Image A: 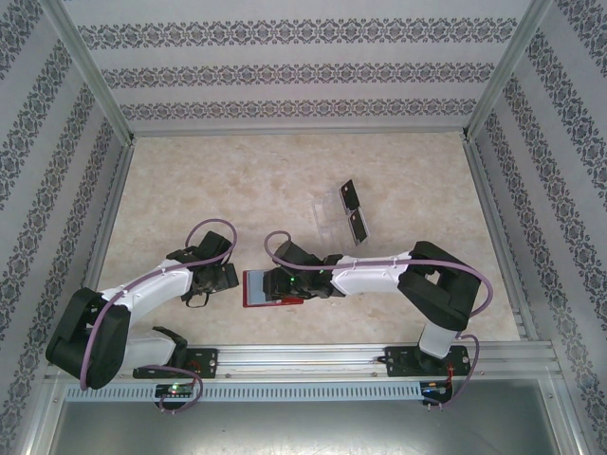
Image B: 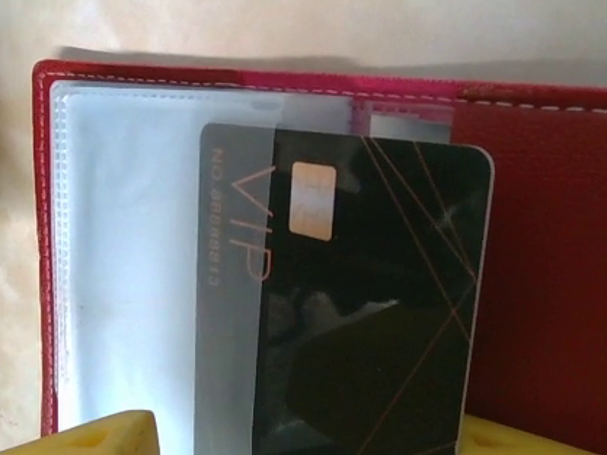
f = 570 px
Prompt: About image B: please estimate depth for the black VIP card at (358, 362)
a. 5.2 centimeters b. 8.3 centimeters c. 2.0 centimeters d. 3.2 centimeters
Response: b

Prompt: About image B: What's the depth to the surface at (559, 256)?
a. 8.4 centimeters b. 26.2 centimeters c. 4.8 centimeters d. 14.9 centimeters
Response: a

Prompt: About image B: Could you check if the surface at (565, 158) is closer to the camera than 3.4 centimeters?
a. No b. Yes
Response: a

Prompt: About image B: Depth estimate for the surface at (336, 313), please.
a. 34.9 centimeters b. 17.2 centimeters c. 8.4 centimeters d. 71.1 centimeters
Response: c

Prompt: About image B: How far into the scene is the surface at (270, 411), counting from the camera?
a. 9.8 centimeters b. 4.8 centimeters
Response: a

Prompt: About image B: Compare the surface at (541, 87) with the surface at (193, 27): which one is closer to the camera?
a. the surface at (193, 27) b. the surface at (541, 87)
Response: b

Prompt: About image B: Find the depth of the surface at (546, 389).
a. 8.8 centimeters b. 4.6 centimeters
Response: a

